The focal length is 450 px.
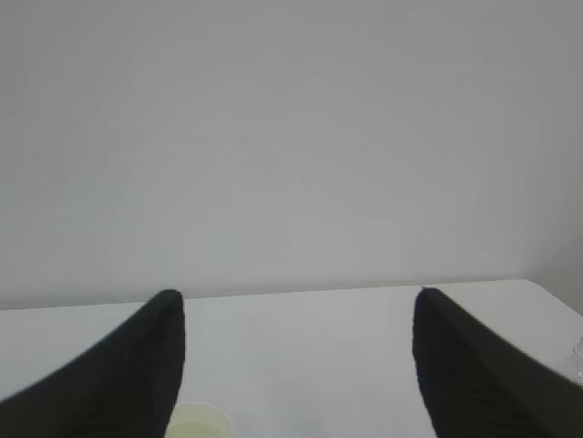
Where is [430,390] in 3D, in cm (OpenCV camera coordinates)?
(3.2, 4.3, 10.4)

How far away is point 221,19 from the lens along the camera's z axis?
503 millimetres

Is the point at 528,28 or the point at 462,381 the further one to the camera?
the point at 528,28

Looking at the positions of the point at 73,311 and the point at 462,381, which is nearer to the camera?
the point at 462,381

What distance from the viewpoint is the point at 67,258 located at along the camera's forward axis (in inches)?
22.86

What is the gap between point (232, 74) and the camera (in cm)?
53.3

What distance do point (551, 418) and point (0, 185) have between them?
0.582 m

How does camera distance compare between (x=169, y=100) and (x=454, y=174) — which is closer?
(x=169, y=100)

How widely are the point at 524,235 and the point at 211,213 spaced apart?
22.32 inches

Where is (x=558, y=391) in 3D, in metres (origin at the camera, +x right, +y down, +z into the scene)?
(0.043, 0.030, 0.073)

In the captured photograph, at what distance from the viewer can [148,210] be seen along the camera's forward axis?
0.581 meters

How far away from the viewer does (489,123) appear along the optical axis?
67.7 centimetres

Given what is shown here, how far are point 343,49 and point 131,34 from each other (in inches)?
9.77

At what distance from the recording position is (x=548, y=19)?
0.630m

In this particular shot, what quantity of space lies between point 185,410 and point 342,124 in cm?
39.1

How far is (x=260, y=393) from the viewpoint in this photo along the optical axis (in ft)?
1.701

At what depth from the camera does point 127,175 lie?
551 mm

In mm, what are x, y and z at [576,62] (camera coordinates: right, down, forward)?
(426, -211, 676)

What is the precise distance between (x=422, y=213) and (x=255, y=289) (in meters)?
0.291

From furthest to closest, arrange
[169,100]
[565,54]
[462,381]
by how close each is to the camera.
1. [565,54]
2. [169,100]
3. [462,381]

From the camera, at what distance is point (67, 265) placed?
58.6 centimetres

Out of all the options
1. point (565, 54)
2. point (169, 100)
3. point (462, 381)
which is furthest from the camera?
point (565, 54)

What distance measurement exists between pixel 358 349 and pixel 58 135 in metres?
0.462
